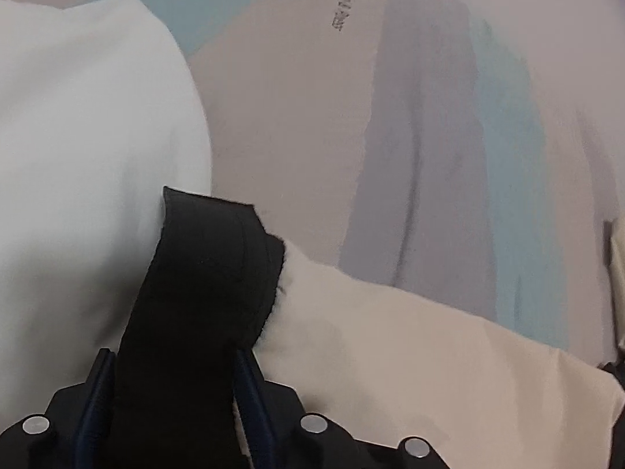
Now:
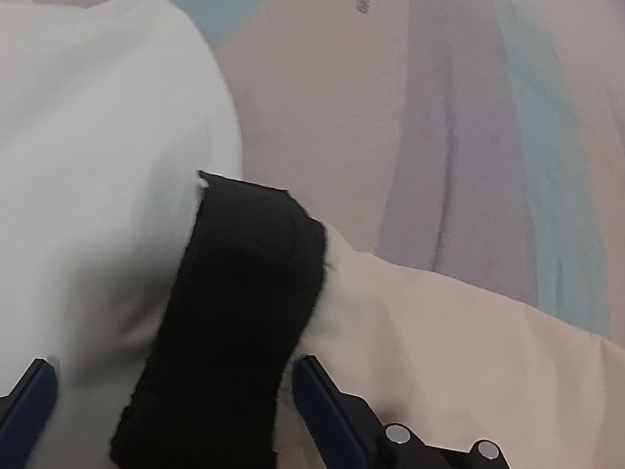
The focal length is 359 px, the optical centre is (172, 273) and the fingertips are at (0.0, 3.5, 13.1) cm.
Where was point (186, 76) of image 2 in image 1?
[160, 85]
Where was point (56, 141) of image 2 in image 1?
[25, 146]
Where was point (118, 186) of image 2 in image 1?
[87, 195]
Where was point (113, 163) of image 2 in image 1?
[83, 171]
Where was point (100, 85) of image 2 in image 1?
[73, 90]
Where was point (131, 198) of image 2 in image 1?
[100, 208]
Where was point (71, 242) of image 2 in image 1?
[38, 246]
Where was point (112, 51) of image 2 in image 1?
[86, 55]
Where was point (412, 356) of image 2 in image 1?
[372, 367]
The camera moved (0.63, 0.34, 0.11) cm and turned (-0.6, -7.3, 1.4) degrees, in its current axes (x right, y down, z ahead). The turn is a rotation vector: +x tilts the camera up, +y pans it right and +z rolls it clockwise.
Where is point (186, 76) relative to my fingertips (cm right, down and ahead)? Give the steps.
Match in image 1: (160, 85)
Lens distortion: too large to triangulate
Estimated depth: about 18.0 cm
Right of the camera: about 0.8 cm
Down from the camera: about -11.1 cm
From the fingertips = (right, down, depth) - fingertips = (0.8, -11.1, 18.0) - (0.0, 3.5, 13.1) = (0.8, -14.6, 4.9) cm
Between the fingers? no
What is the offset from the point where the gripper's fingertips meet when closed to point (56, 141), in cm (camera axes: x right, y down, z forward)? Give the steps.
Match in image 1: (25, 146)
Lens distortion: too large to triangulate
Estimated depth: about 15.1 cm
Right of the camera: about -5.4 cm
Down from the camera: about -6.1 cm
From the fingertips = (right, down, depth) - fingertips = (-5.4, -6.1, 15.1) - (0.0, 3.5, 13.1) = (-5.4, -9.6, 2.0) cm
Between the fingers? no
